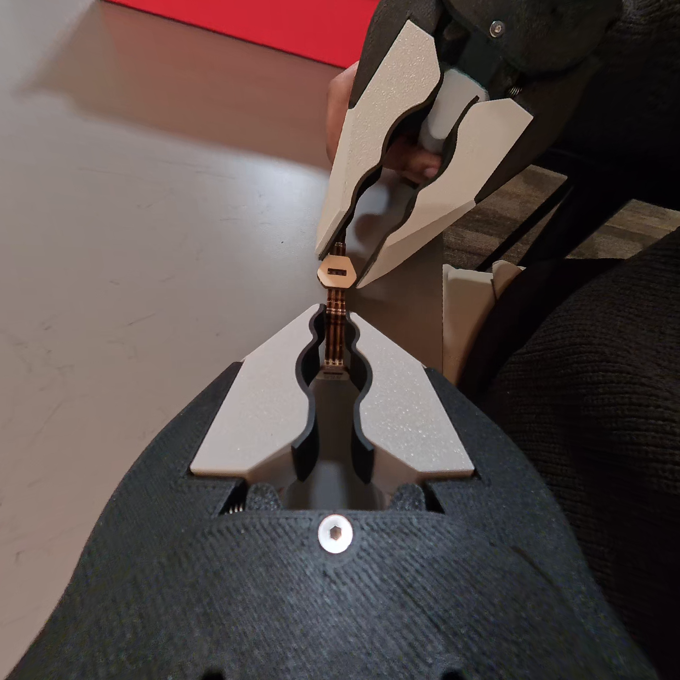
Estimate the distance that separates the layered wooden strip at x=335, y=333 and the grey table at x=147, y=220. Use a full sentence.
From the layered wooden strip at x=335, y=333 to the grey table at x=147, y=220 it is 14.7 cm.
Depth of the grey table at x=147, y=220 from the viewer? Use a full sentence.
From the lens, the grey table at x=147, y=220 is about 18.1 cm away.
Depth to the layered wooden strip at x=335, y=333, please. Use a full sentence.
The layered wooden strip at x=335, y=333 has a depth from the camera of 13.8 cm.
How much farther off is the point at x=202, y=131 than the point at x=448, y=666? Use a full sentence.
Behind the point at x=448, y=666, at a greater camera distance, sits the point at x=202, y=131, by 17.8 cm.
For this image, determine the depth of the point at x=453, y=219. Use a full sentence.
The point at x=453, y=219 lies at roughly 13.1 cm from the camera.
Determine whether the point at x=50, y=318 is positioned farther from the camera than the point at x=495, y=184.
yep
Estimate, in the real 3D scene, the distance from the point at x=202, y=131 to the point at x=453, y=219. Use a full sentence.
distance from the point at x=202, y=131 to the point at x=453, y=219 is roughly 20.4 cm
